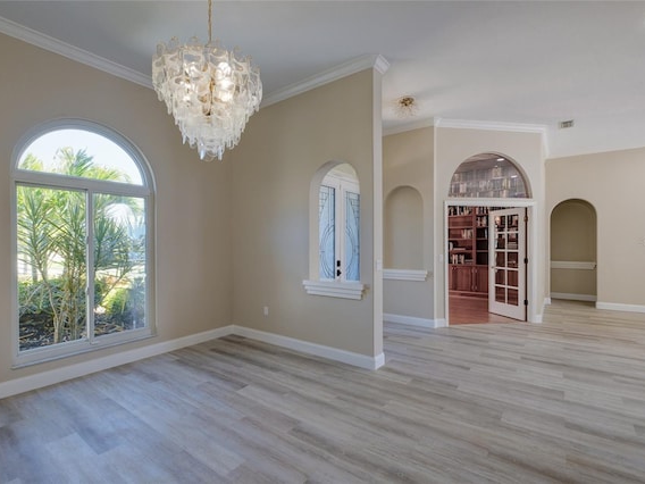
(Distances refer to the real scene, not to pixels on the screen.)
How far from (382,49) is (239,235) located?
315cm

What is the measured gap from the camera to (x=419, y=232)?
5.73 m

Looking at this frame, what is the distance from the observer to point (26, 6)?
2730 millimetres

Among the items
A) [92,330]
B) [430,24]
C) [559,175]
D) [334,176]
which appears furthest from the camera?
[559,175]

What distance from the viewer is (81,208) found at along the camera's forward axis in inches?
139

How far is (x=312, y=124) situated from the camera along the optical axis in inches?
164

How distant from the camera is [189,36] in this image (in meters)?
3.19

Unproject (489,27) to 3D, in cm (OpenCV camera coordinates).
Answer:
(159, -204, 309)

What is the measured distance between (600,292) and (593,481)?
22.5 feet

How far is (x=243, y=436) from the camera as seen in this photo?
2.39 m

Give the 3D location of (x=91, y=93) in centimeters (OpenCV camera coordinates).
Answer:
(-259, -166, 354)

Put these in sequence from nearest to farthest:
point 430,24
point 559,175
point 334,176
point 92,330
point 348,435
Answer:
point 348,435, point 430,24, point 92,330, point 334,176, point 559,175

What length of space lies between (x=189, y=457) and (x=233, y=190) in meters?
3.70

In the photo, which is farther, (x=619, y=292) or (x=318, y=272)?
(x=619, y=292)

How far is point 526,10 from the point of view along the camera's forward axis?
9.38 feet

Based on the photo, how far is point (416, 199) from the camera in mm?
5831

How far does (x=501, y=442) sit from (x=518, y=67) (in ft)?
12.9

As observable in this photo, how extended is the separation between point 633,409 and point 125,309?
530 centimetres

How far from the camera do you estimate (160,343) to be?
4127 mm

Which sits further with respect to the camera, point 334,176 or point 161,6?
point 334,176

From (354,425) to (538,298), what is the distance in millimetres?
5116

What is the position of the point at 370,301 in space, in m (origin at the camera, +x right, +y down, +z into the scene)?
(0.55, 0.69, 3.71)

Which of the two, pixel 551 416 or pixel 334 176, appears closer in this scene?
pixel 551 416
